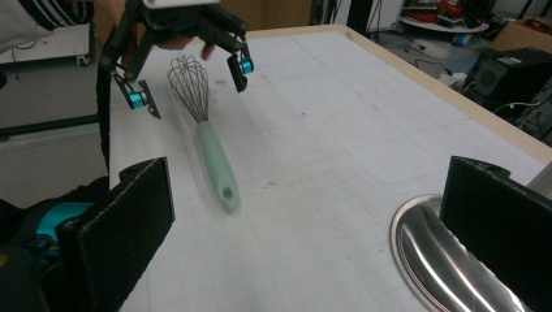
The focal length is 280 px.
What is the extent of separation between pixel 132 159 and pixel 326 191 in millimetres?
226

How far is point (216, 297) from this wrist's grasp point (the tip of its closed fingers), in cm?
16.1

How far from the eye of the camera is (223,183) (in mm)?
284

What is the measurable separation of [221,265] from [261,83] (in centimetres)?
32.2

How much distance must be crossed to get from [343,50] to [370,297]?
516 millimetres

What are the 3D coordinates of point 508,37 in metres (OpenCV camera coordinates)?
(1.812, -0.925, 2.191)

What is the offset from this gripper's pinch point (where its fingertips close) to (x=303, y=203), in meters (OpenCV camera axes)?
(0.020, 0.043, 0.182)

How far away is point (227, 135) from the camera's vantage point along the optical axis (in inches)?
14.57

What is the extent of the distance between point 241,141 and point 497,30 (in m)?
3.233

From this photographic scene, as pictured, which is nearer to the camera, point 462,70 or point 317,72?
point 317,72

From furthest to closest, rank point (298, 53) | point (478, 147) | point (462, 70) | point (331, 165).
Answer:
point (462, 70) > point (298, 53) > point (478, 147) > point (331, 165)

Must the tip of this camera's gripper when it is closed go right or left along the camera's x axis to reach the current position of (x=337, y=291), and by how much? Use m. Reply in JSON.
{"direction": "right", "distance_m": 0.041}

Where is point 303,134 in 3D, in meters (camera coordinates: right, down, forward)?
(0.038, -0.028, 0.382)

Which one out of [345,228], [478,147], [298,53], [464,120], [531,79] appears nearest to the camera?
[345,228]

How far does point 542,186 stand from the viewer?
188 millimetres

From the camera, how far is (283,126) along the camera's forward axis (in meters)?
0.391

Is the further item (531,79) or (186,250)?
(531,79)

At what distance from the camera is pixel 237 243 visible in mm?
256

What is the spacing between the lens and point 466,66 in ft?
7.064

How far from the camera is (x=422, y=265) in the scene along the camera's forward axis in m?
0.244

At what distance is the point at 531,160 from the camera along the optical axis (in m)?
0.365

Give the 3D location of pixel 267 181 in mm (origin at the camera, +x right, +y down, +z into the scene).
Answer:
(-9, 29, 314)

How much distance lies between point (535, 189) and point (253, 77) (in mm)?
407

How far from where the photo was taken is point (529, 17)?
2.494 metres

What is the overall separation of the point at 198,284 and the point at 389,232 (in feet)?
0.596

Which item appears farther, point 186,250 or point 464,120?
point 464,120

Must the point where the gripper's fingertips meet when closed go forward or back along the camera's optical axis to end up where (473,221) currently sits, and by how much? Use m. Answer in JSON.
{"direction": "back", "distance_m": 0.032}
